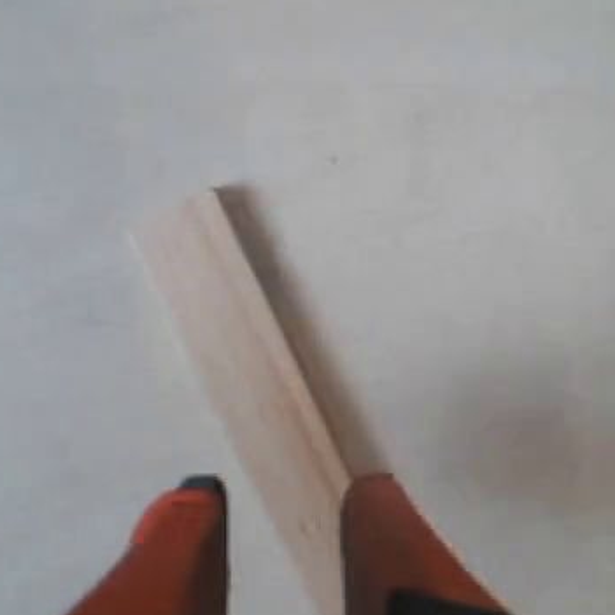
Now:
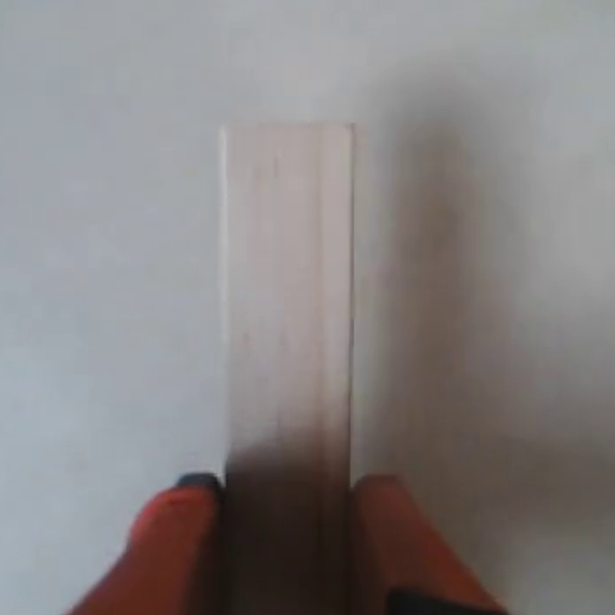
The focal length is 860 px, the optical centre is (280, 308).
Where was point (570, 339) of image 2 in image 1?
[493, 240]
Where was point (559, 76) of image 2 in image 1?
[549, 6]
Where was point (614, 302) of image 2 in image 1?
[537, 217]
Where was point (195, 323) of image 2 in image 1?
[171, 146]
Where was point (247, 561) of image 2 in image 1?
on the gripper
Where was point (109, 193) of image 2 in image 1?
[118, 1]
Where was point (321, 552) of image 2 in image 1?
on the gripper
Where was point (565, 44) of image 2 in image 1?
out of view
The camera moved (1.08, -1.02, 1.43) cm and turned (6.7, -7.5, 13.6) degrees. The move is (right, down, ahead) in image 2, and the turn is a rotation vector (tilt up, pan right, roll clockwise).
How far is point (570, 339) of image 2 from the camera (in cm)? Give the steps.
In image 1: (493, 240)
Lens distortion: small
Corrected for the turn = (493, 240) rotated by (-6.7, 7.5, -13.6) degrees = (603, 276)
Disparity in y = 276 - 339 = -63 px
Pixels from centre = 276 - 308 = -32 px
Depth = (focal length * move down - pixels from centre * move ahead) / disparity = (860 * (-1.02) - (-32) * 1.43) / (-63) = (-877.2 - (-45.76)) / (-63) = -831.44 / (-63) = 13.2 cm
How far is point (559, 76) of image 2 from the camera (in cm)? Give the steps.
In image 1: (549, 6)
Lens distortion: small
Corrected for the turn = (549, 6) rotated by (-6.7, 7.5, -13.6) degrees = (595, 36)
Disparity in y = 36 - 76 = -40 px
Pixels from centre = 36 - 308 = -272 px
Depth = (focal length * move down - pixels from centre * move ahead) / disparity = (860 * (-1.02) - (-272) * 1.43) / (-40) = (-877.2 - (-388.96)) / (-40) = -488.24 / (-40) = 12.2 cm
